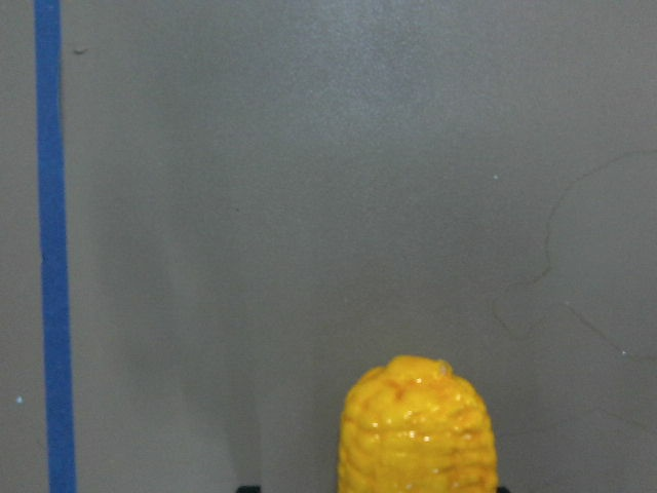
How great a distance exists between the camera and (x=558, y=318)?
166 millimetres

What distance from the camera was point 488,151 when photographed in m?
0.17

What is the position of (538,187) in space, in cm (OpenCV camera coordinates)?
(7.4, -2.0, 16.8)

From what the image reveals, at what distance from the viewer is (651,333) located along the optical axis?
16.4 centimetres

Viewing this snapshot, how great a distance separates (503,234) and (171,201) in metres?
0.12

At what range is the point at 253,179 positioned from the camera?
0.17 metres

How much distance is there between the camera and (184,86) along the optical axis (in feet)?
0.57

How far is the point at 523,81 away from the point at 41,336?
19.8 centimetres

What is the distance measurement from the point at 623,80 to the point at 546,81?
0.03 m

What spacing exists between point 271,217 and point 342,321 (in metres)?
0.04

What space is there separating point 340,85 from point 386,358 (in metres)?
0.10

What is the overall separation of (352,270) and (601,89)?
110mm

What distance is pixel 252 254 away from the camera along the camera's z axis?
0.17 metres

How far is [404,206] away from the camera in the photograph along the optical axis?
170mm

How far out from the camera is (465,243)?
0.17 m

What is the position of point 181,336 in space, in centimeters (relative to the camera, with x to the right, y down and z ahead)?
(-5.3, 3.3, 17.1)

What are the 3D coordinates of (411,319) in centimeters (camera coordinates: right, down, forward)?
(2.9, 2.7, 16.8)

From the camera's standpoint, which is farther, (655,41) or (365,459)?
(655,41)

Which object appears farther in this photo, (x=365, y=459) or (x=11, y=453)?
(x=11, y=453)

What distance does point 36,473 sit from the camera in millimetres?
172
